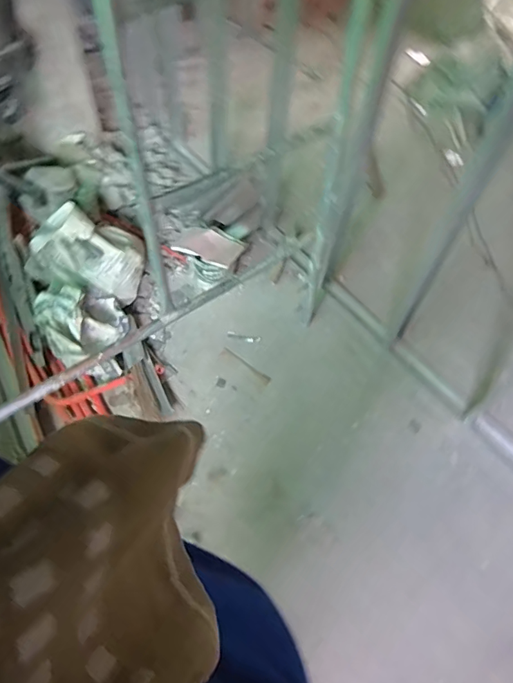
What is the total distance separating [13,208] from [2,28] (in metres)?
0.667

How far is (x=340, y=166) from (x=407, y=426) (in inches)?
36.50

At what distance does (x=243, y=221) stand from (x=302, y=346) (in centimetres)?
69.0

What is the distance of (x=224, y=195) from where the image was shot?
2.174 meters

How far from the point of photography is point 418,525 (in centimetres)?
150.6

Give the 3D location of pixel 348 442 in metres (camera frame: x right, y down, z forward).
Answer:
(0.326, 0.356, 1.638)

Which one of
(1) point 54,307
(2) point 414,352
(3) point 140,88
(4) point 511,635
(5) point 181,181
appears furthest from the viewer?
(3) point 140,88

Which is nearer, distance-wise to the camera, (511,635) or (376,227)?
(511,635)

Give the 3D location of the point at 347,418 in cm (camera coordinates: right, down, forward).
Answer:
(32.7, 27.7, 166.9)

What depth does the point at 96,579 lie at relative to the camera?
0.191m

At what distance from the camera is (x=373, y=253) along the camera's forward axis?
85.79 inches

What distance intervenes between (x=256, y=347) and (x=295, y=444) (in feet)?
1.347

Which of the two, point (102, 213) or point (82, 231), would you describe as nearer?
point (82, 231)

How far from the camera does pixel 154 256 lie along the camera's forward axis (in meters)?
1.095

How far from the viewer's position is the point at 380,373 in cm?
170.3

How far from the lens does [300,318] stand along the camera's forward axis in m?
1.870

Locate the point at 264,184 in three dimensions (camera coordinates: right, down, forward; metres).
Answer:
(0.036, -0.731, 2.134)

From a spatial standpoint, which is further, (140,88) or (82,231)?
(140,88)

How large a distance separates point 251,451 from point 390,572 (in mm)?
565

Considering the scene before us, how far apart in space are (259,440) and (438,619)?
736mm

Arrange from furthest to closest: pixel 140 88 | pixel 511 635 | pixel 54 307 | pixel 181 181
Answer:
1. pixel 140 88
2. pixel 181 181
3. pixel 54 307
4. pixel 511 635

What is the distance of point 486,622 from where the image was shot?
1.347m

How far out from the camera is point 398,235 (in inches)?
84.62
